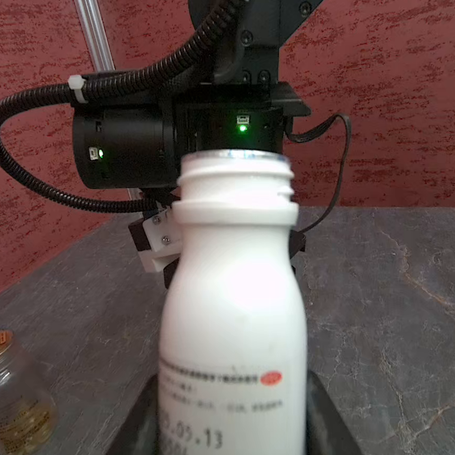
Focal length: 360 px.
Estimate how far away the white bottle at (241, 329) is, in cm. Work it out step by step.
Actual size ≈ 3.0 cm
Edges: (161, 328), (306, 330)
Apparent size = √((306 - 161)² + (330 - 328)²) = 145 px
Distance from the camera = focal length · actual size / apparent size = 360 · 3.0 / 145 = 7.4 cm
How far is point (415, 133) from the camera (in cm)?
60.0
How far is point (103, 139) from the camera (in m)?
0.207
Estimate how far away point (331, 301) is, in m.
0.411
